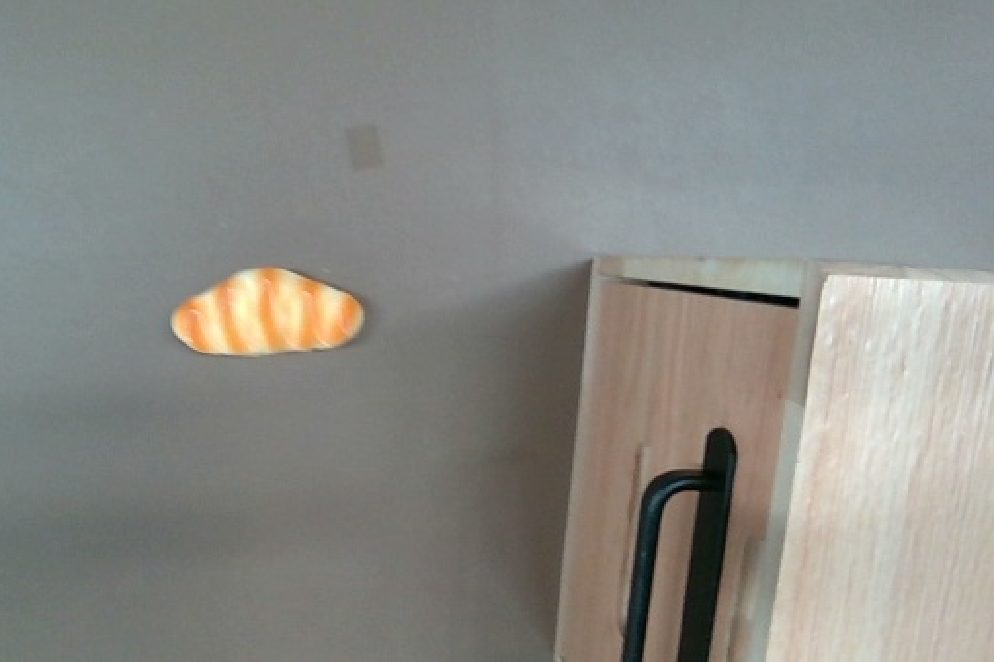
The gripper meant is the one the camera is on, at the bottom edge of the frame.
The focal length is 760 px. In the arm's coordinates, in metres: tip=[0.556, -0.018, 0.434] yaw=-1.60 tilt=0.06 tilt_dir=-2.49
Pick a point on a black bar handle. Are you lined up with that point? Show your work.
Black bar handle: pixel (711, 479)
Going straight down, the gripper lands at: (392, 361)
Offset right in the picture ≈ 0.144 m
Offset up in the picture ≈ -0.017 m
Picture right, in the arm's axes = (cos(yaw), sin(yaw)) = (cos(-1.60), sin(-1.60)) = (-0.029, -1.000)
Picture up, in the arm's axes = (-sin(yaw), cos(yaw)) = (1.000, -0.029)
Move = offset right * picture right + offset up * picture up = 0.144 * (-0.029, -1.000) + (-0.017) * (1.000, -0.029) = (-0.021, -0.144) m
Goal = tip + move = (0.556, -0.018) + (-0.021, -0.144) = (0.535, -0.162) m
Length of the move = sqrt((-0.021)^2 + (-0.144)^2) = 0.146 m
Lined up (within 0.02 m)? 0.146 >= 0.02, so no
